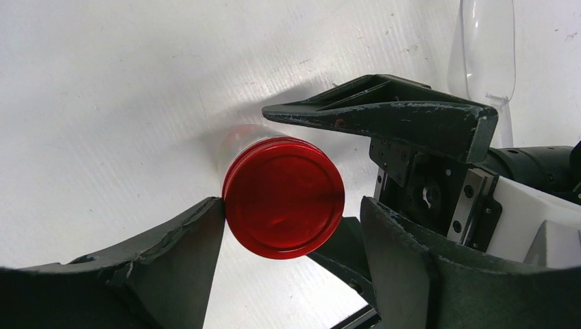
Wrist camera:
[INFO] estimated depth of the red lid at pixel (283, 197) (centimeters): 15
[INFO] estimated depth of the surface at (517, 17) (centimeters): 31
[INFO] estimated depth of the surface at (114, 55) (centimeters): 22
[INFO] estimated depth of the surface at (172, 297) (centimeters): 9
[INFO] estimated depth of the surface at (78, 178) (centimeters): 23
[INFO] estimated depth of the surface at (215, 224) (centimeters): 13
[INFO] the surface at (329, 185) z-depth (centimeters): 15
